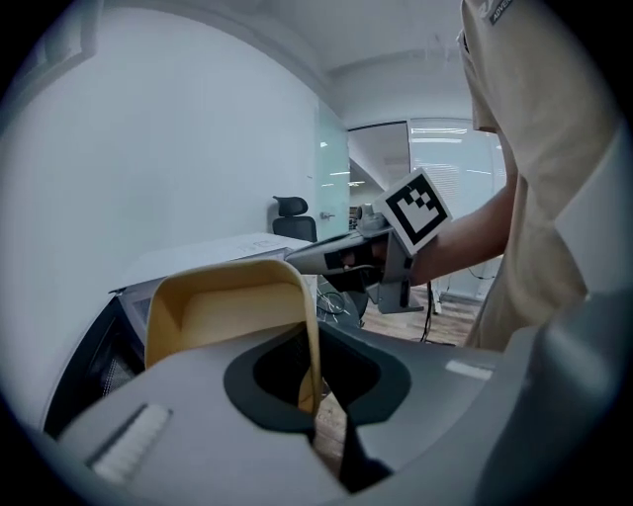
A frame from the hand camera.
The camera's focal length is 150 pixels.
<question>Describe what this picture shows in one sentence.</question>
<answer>A fisheye view from a gripper shows its jaws at a yellow tray-like container in a white-walled office, while a person in a beige top holds a device with a black-and-white square marker on it.</answer>
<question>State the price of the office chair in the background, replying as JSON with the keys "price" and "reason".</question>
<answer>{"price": null, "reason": "The price can't be told from the photo."}</answer>
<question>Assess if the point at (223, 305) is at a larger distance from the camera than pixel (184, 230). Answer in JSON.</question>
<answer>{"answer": false}</answer>
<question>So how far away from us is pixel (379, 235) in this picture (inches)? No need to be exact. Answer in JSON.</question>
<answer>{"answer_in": 6}</answer>
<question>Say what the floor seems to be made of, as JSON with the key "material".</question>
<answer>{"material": "wood or wood-look flooring"}</answer>
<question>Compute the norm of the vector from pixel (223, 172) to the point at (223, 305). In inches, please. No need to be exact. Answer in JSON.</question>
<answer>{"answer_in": 37}</answer>
